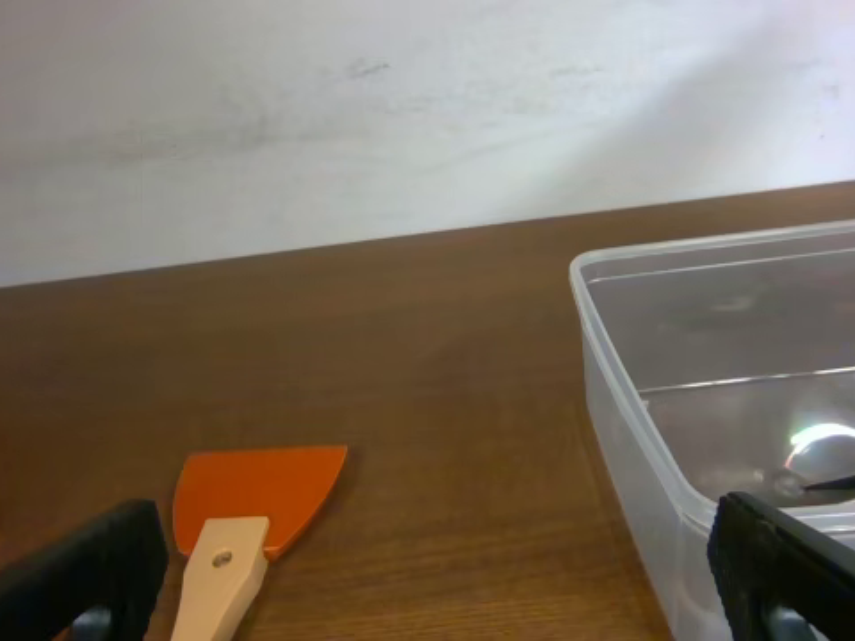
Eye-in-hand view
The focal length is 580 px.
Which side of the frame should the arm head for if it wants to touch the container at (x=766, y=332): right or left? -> right
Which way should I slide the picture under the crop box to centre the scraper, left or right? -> right
